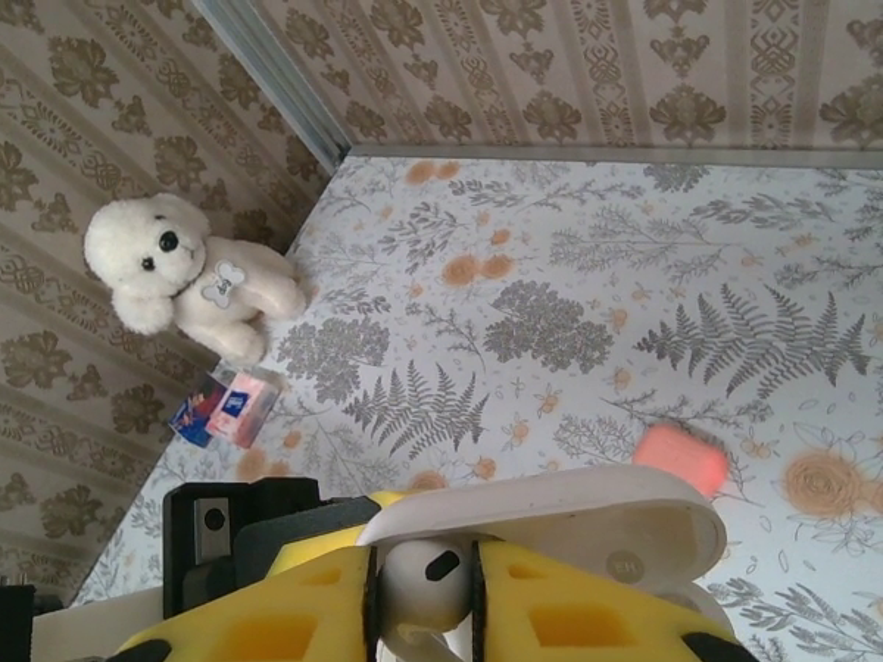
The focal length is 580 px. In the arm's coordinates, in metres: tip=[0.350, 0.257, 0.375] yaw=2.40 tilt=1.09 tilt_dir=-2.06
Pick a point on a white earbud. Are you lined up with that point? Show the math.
White earbud: at (427, 572)
Where the gripper would land if lowered straight down: (423, 571)
Error right in the image ≈ 0.003 m
Error up in the image ≈ -0.002 m
Image right, in the arm's axes = (cos(yaw), sin(yaw)) = (cos(2.40), sin(2.40)) = (-0.737, 0.675)
Image up, in the arm's axes = (-sin(yaw), cos(yaw)) = (-0.675, -0.737)
Move = error right * image right + error up * image up = 0.003 * (-0.737, 0.675) + (-0.002) * (-0.675, -0.737) = (-0.001, 0.003) m
Target = tip + move = (0.350, 0.257) + (-0.001, 0.003) = (0.349, 0.260) m
Distance to move = sqrt((-0.001)^2 + 0.003^2) = 0.003 m
Lined up (within 0.02 m)? 0.003 < 0.02, so yes
